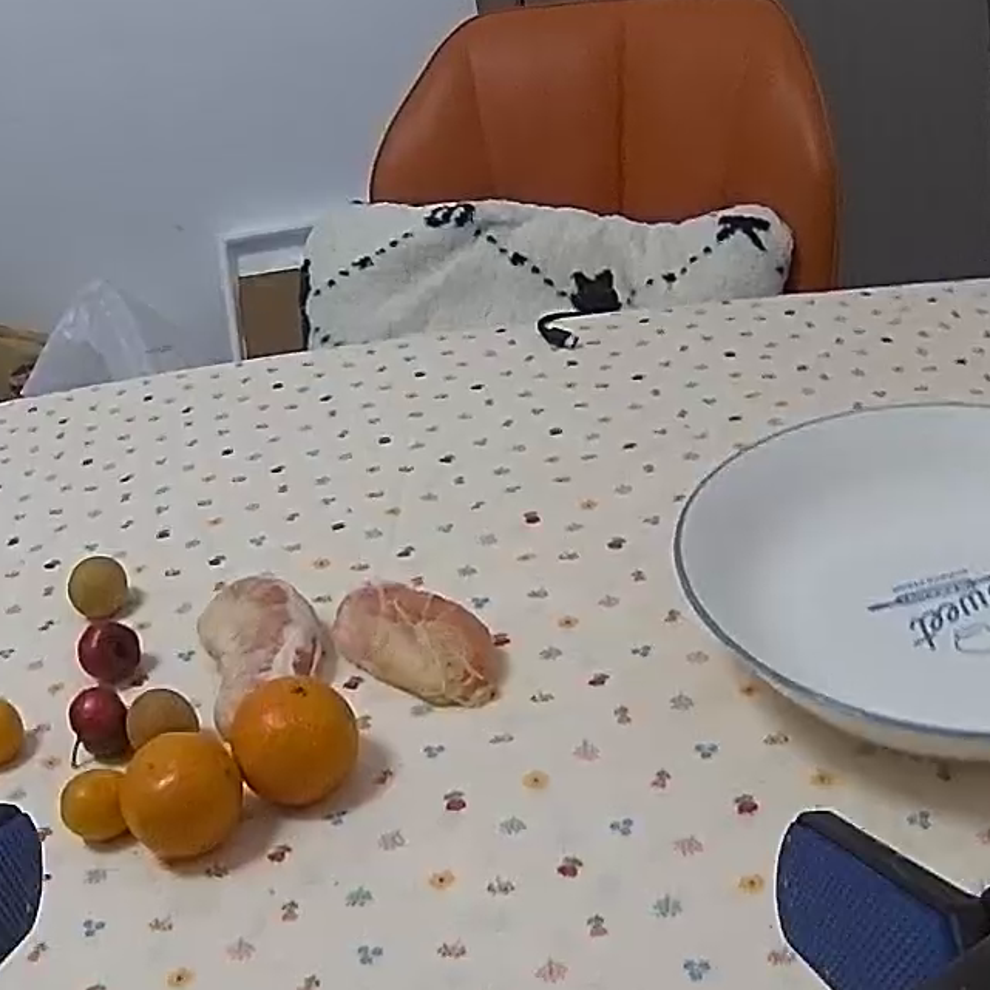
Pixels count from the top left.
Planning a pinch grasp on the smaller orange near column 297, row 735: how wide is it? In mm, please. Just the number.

41

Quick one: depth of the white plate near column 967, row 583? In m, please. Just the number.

0.383

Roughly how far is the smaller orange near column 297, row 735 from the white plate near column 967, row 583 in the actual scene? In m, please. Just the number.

0.242

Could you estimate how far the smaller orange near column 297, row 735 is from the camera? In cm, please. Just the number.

34.7

